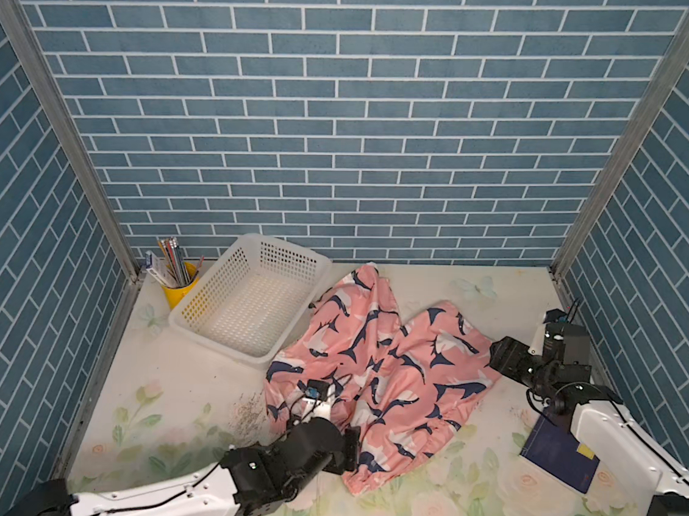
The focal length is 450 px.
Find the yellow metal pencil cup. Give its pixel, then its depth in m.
(173, 295), 1.054 m
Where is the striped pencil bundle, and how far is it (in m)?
(180, 273), 1.069 m
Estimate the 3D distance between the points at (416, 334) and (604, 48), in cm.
67.2
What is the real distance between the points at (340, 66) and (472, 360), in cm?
68.0
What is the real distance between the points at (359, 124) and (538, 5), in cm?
37.1
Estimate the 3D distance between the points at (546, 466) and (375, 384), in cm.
37.0
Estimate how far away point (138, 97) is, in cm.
90.6
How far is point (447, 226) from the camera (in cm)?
116.4
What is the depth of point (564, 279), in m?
1.270
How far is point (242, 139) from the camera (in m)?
0.970
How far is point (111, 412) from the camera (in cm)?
96.5
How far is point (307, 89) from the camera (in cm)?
88.5
